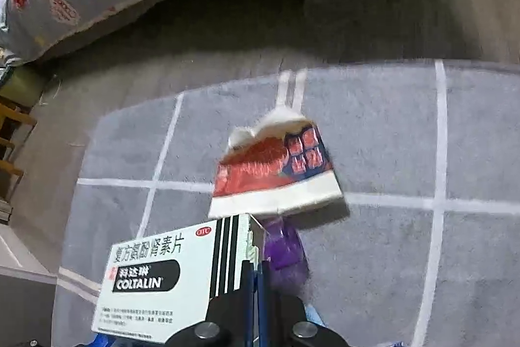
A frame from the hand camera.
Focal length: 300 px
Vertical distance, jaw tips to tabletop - 7.6 centimeters
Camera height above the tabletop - 19.8 centimeters
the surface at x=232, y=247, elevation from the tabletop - 6.5 centimeters
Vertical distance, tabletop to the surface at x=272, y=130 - 2.7 centimeters
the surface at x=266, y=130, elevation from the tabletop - 2.9 centimeters
